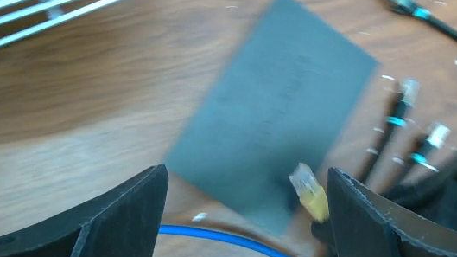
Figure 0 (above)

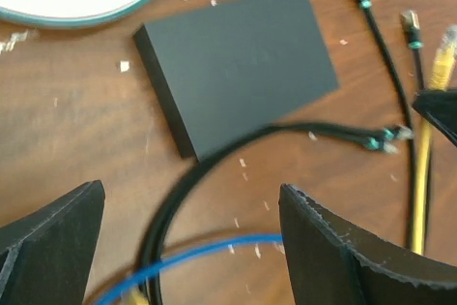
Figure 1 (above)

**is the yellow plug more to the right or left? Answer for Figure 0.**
right

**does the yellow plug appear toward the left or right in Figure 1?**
left

